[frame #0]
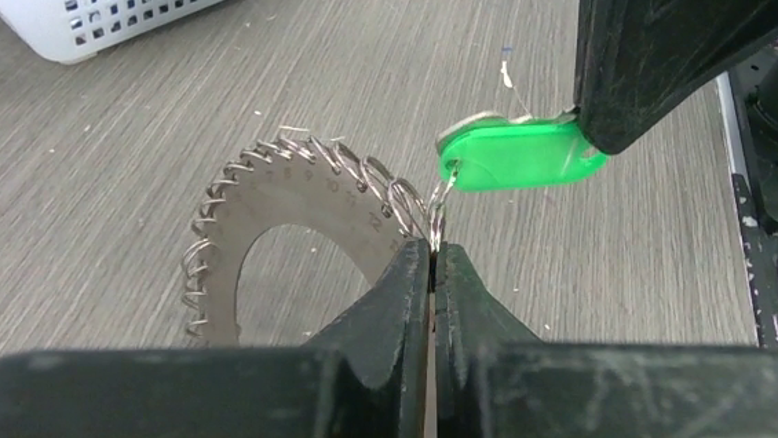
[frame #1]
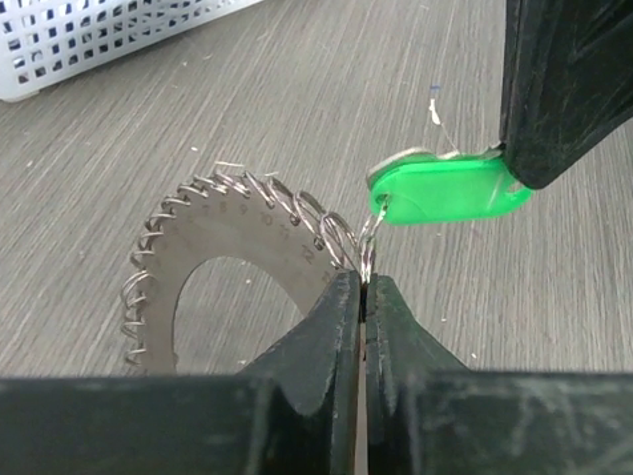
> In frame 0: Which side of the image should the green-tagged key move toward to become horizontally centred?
left
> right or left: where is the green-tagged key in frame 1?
right
